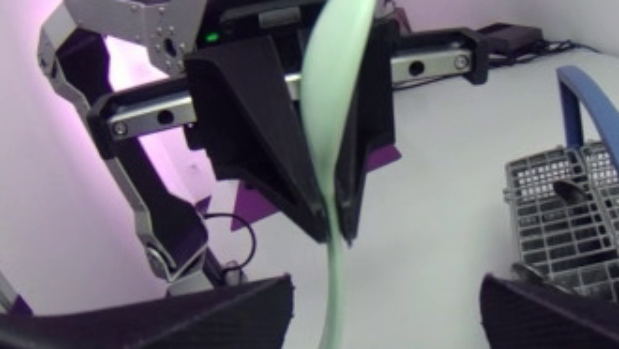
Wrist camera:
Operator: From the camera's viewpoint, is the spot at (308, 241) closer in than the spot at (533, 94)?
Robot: yes
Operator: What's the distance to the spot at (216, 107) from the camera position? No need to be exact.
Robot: 145 mm
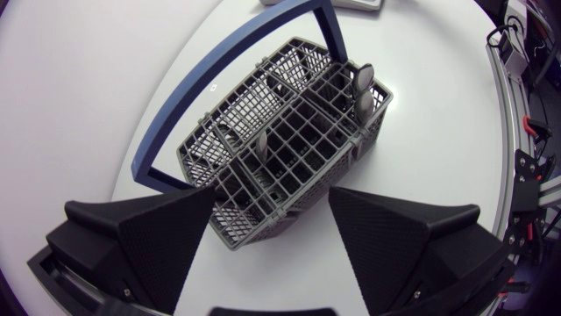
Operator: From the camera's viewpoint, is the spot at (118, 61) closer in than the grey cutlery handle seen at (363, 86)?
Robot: no
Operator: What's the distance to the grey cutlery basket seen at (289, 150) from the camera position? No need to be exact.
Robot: 183 mm
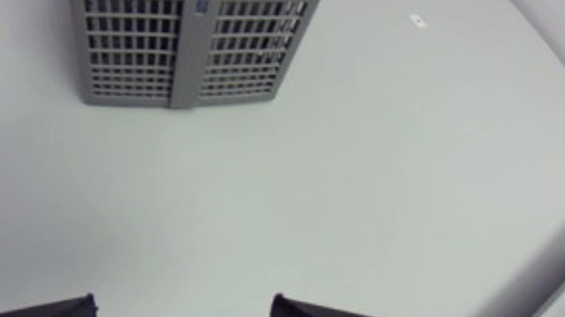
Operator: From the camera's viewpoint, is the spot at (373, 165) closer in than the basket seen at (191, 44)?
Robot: no
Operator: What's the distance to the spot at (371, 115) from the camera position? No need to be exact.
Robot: 362 mm
